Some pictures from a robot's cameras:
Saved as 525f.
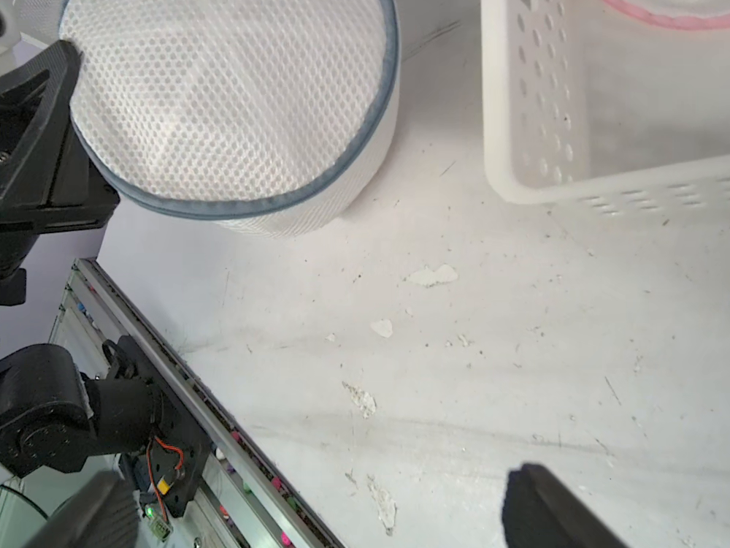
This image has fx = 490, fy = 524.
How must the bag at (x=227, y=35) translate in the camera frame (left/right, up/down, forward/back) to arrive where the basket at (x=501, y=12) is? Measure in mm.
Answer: right 121 mm; up 7 mm; back 8 mm
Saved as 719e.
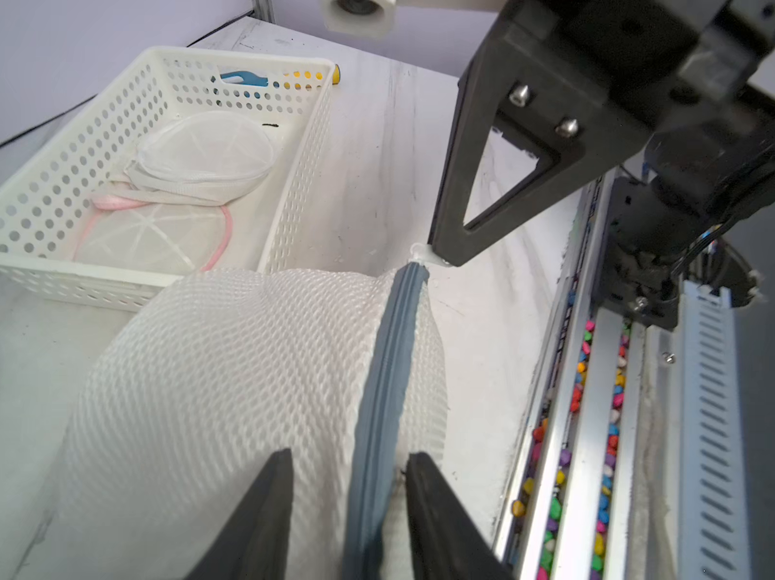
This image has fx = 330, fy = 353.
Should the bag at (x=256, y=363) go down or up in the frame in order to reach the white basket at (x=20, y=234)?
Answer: up
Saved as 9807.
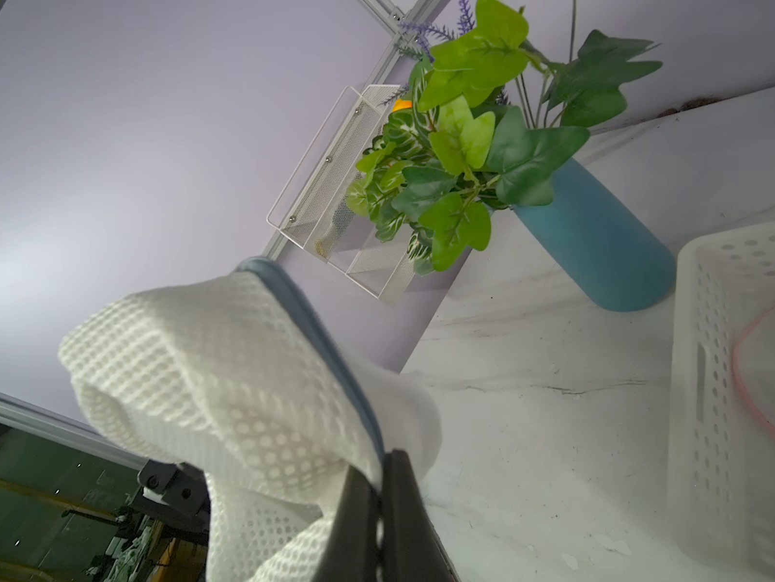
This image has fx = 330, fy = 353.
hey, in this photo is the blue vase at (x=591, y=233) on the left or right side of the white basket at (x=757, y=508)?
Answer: left
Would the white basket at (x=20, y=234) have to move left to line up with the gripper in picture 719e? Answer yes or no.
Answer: no
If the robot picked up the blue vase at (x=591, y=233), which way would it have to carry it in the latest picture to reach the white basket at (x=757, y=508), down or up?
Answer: down
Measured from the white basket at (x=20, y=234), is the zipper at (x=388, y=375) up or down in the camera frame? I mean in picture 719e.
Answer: down
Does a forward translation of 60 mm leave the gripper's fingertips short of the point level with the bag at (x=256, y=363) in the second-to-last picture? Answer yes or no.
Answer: no
